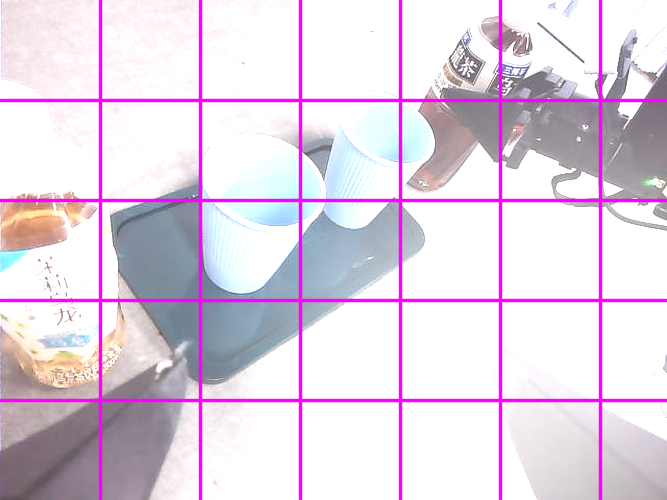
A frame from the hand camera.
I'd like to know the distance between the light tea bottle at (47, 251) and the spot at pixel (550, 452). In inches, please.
7.6 in.
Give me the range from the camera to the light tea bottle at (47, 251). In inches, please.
7.6 in.
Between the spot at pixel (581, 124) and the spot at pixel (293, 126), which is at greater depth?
The spot at pixel (293, 126).
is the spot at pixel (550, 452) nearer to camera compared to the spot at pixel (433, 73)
Yes.
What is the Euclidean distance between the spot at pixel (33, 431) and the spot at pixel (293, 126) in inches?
14.5 in.
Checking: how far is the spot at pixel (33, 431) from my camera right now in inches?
11.6 in.
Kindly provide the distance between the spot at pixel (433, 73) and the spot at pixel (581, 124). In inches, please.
13.6 in.
